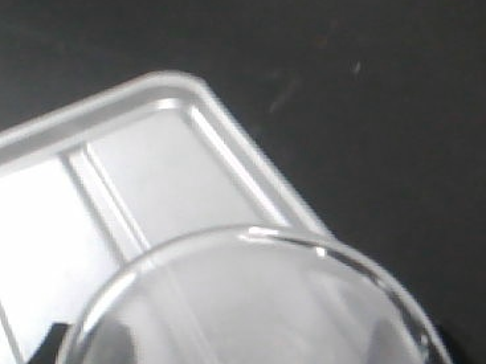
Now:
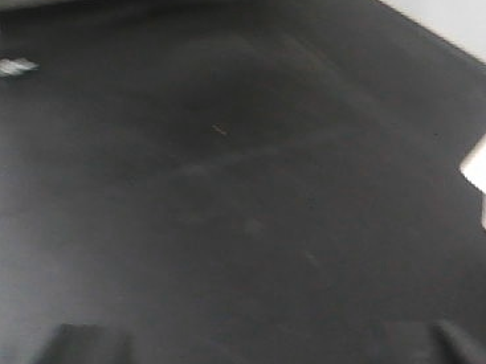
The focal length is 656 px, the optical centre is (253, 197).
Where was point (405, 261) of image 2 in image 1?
out of view
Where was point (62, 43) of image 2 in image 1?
out of view
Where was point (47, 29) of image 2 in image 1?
out of view
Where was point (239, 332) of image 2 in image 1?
[31, 2]
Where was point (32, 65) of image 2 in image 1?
out of view
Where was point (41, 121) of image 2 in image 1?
out of view
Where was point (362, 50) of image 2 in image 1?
out of view
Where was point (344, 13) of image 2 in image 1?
out of view
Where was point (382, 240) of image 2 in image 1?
out of view
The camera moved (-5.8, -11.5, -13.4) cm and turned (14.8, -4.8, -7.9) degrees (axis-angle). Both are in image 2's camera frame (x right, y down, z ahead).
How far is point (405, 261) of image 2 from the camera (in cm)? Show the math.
Same point in image 1: out of view, so can't triangulate
Depth by eye ~ 52.1 cm
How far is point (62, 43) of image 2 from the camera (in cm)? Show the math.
Same point in image 1: out of view, so can't triangulate
Depth by eye ~ 83.3 cm
